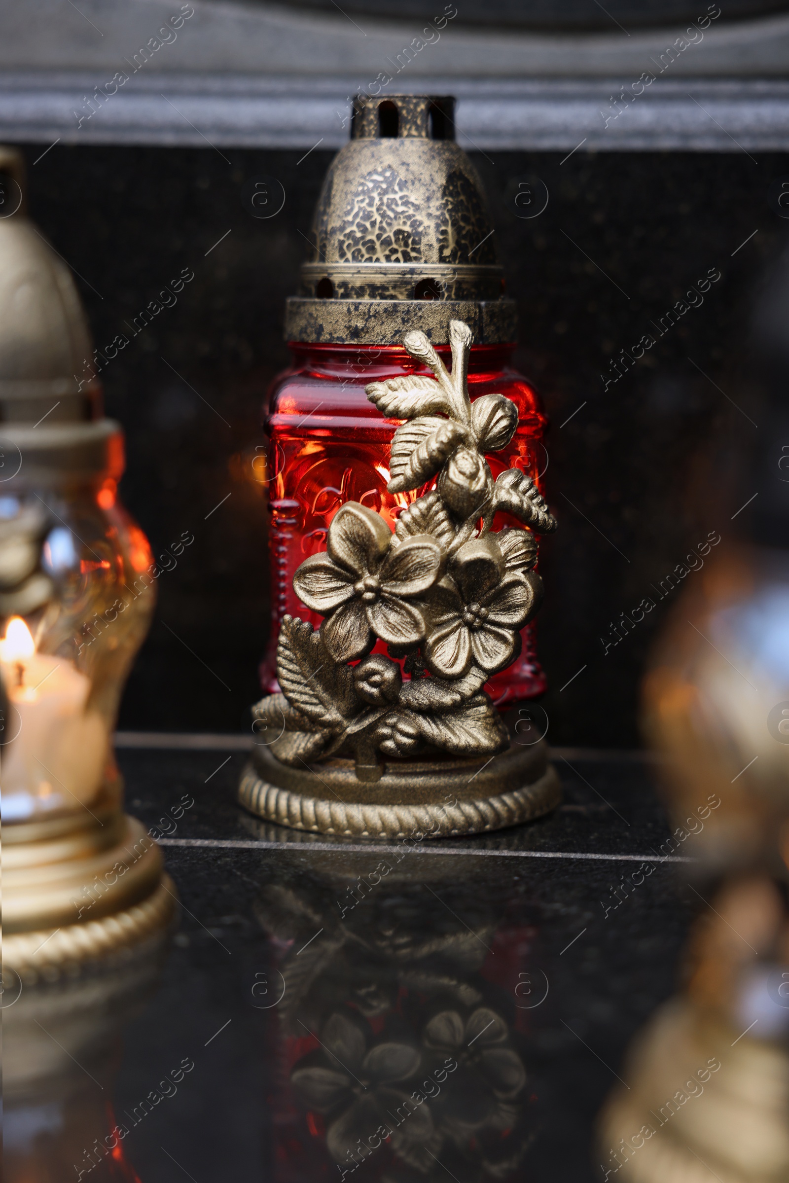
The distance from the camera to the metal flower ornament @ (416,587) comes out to 0.569 m.
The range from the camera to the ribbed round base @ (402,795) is 0.588 m.
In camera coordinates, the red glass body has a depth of 0.600 m.
